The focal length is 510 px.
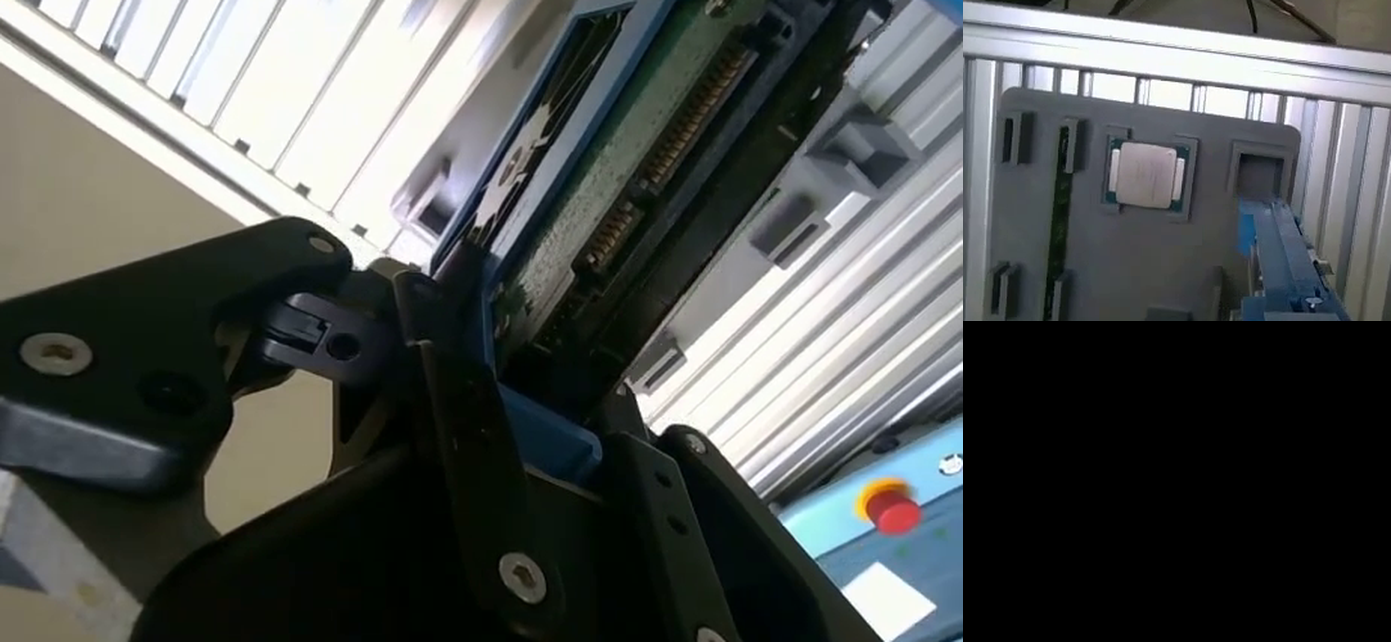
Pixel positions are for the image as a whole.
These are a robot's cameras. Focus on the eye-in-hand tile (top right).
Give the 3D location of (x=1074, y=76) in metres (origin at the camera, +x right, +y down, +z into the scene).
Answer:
(-0.070, -0.058, 0.364)

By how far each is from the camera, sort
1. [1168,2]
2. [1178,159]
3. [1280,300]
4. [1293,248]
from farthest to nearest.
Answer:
[1168,2] > [1178,159] > [1293,248] > [1280,300]

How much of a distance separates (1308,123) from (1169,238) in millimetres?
127

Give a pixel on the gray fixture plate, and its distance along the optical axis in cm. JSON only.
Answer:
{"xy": [1089, 240], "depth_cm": 36.6}

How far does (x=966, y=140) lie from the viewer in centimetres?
37.3

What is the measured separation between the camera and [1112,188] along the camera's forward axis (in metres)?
0.354

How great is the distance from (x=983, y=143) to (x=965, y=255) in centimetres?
8.2

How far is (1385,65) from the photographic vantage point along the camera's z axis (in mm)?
346

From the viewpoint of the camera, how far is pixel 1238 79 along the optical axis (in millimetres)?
353

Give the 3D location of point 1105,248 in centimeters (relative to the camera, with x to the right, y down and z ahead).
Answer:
(-5.0, 6.2, 36.5)

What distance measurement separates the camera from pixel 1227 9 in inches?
43.21

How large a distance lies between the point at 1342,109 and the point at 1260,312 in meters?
0.249

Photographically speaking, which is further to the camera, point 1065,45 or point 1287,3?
point 1287,3

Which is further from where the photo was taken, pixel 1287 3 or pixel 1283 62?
pixel 1287 3

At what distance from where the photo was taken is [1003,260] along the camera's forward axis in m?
0.371

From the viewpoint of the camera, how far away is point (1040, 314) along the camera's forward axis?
1.203 feet

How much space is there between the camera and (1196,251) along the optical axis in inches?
14.18

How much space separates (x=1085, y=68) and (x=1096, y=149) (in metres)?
0.056
